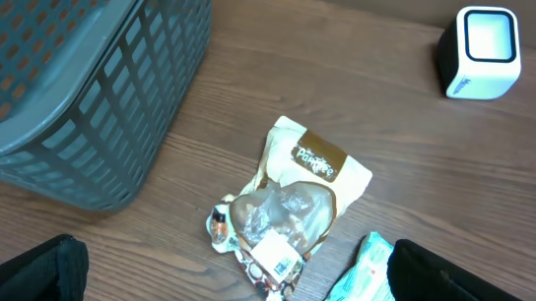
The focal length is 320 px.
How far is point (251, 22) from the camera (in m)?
0.606
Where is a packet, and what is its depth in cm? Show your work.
Pixel: (269, 223)
Edge pixels: (245, 187), (323, 240)
Size in the image = √((323 − 245)² + (240 − 187)²) = 94 px
True size ≈ 12.2 cm
Depth = focal length × true size / size in the image = 320 × 12.2 / 94 = 41.5 cm
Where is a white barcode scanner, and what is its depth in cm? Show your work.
Pixel: (477, 47)
Edge pixels: (478, 6), (478, 98)
Size in the image = 98 − 6 = 92 px
True size ≈ 14.0 cm
Depth = focal length × true size / size in the image = 320 × 14.0 / 92 = 48.7 cm
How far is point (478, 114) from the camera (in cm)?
50.2
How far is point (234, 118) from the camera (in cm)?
50.4
